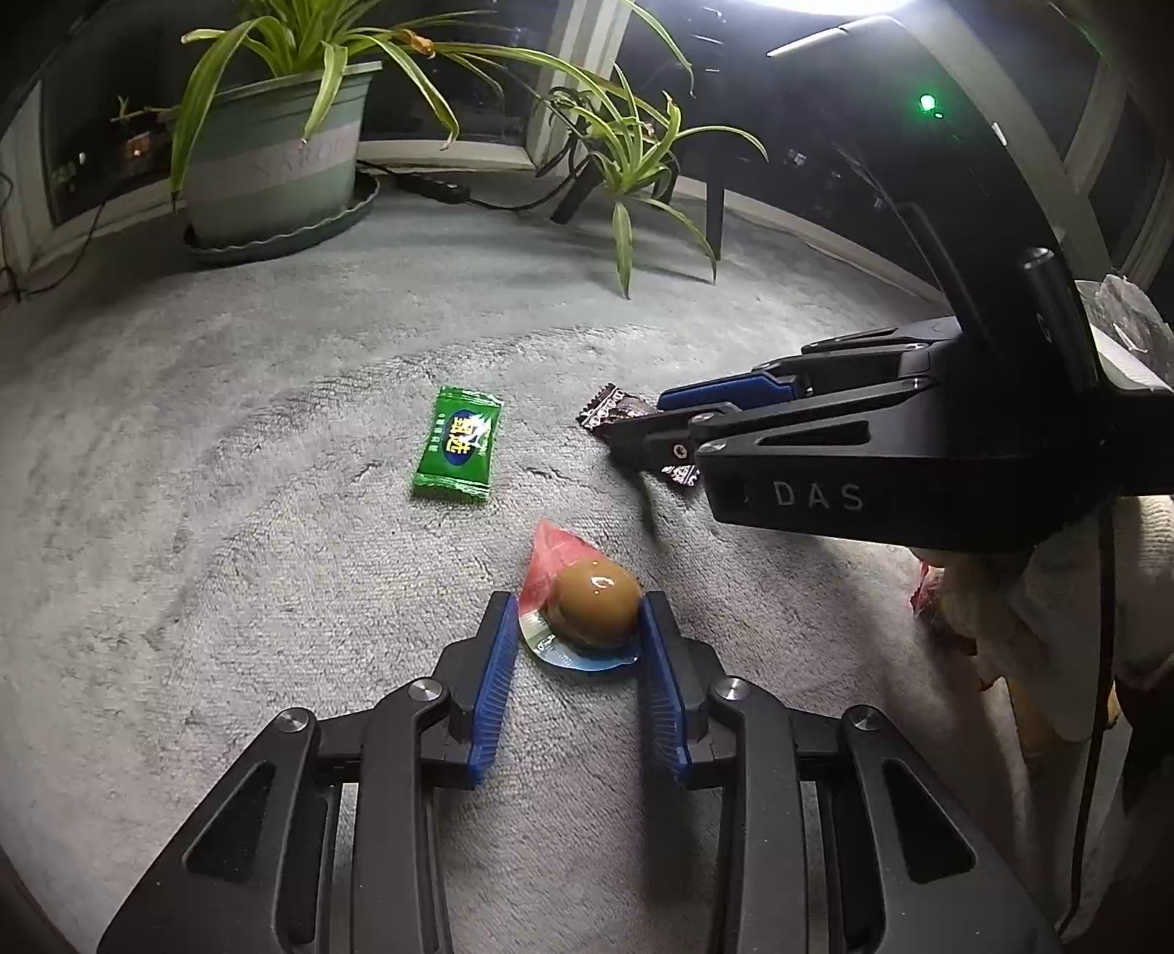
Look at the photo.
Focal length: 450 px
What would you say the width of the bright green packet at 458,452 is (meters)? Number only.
0.023
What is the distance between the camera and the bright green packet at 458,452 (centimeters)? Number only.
15.1
